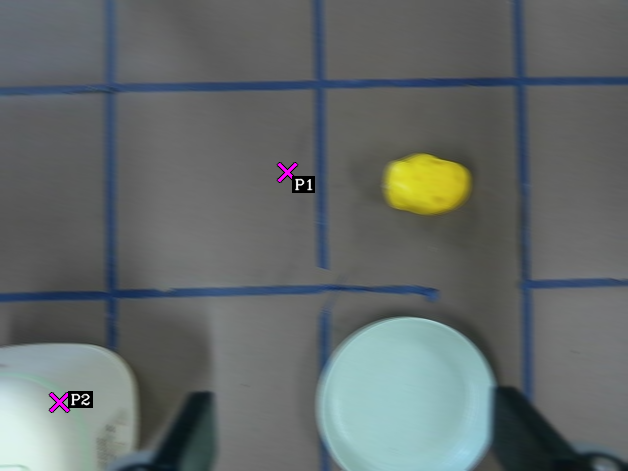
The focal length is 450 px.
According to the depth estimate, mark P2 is 0.367 m from the camera.
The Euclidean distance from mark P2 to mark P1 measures 0.317 m.
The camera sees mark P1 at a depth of 0.529 m.
